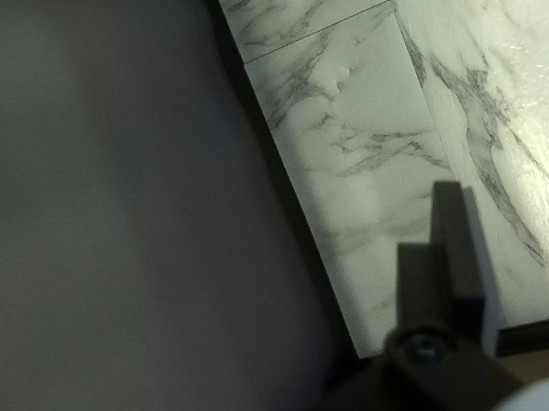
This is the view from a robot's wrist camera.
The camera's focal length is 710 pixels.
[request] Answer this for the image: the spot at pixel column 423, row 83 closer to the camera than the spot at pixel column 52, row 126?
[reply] No.
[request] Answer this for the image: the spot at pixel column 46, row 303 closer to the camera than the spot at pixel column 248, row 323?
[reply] Yes.
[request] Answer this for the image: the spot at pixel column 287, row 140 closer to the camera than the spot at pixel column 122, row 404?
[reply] No.
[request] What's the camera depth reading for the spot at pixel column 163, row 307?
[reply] The camera is 55.5 cm from the spot at pixel column 163, row 307.
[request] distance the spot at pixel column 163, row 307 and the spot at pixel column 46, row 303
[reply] Around 9.7 cm, point to point.
